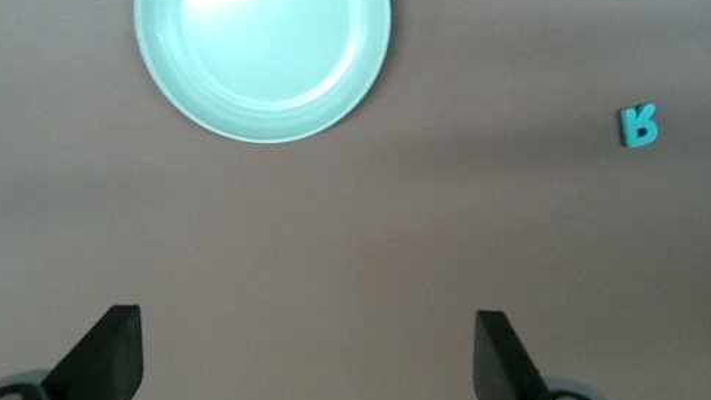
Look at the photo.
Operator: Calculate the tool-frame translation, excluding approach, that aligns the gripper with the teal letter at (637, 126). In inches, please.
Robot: 10.2 right / 1.3 up
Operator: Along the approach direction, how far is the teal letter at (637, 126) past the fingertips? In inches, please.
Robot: 12.5
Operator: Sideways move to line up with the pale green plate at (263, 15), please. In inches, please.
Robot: 2.2 left
